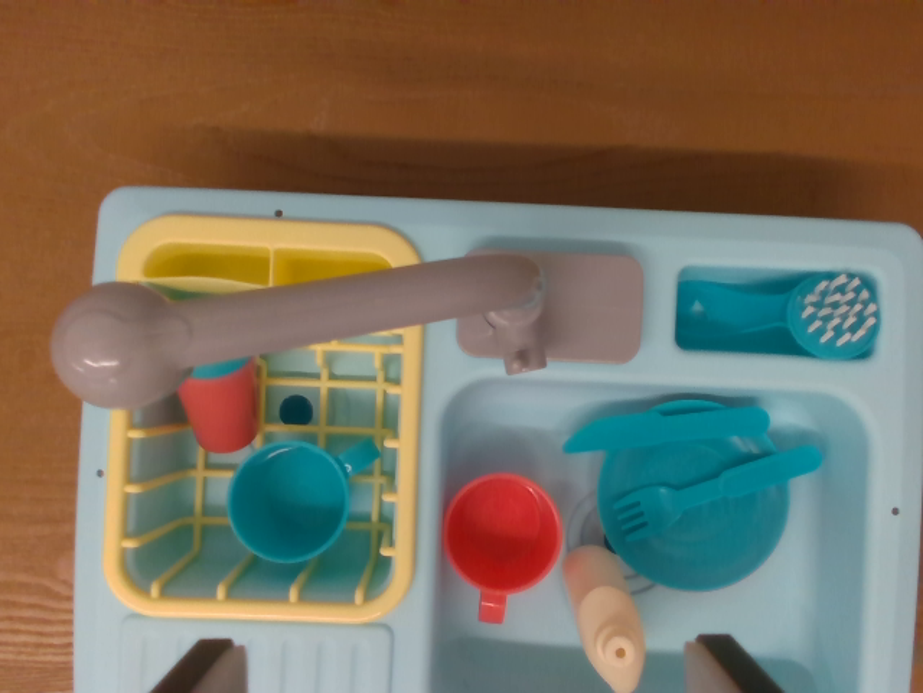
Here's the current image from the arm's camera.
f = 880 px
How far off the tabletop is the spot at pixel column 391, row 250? 10.8 centimeters
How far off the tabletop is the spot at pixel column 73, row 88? 0.0 centimeters
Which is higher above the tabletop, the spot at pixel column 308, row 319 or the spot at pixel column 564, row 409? the spot at pixel column 308, row 319
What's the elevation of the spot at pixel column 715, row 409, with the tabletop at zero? 5.4 centimeters
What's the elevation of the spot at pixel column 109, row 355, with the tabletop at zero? 29.8 centimeters
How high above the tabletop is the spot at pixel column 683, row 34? 0.0 centimeters
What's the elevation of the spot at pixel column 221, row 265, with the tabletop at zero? 8.8 centimeters
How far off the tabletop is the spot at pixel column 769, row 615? 3.7 centimeters
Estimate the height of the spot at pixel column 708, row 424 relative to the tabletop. 5.7 centimeters
